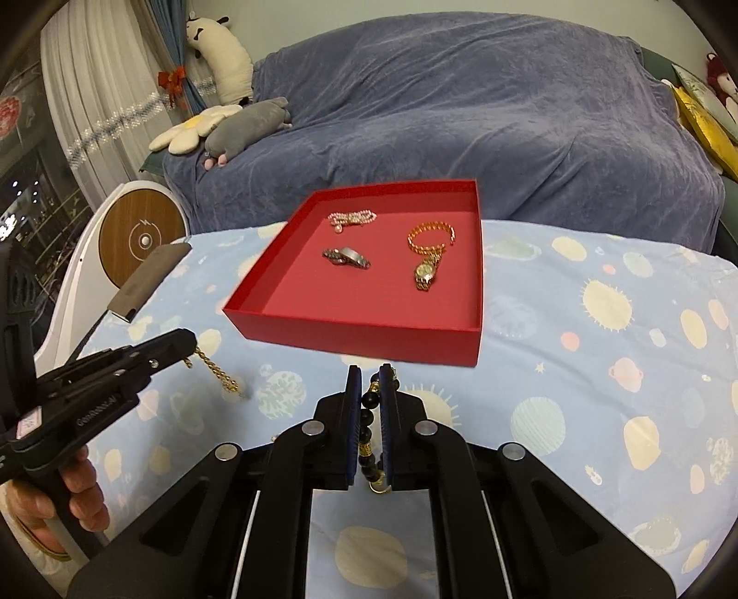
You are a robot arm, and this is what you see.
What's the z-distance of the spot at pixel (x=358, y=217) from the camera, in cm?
Around 39.7 centimeters.
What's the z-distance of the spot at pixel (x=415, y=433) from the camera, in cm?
Around 7.7 centimeters.
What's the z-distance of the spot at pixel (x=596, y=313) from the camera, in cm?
Around 21.4 centimeters.
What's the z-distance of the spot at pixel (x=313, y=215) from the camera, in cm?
Around 41.2 centimeters.
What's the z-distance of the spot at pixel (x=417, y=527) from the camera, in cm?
Around 14.0 centimeters.
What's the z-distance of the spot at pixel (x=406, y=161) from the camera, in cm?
Around 71.6 centimeters.
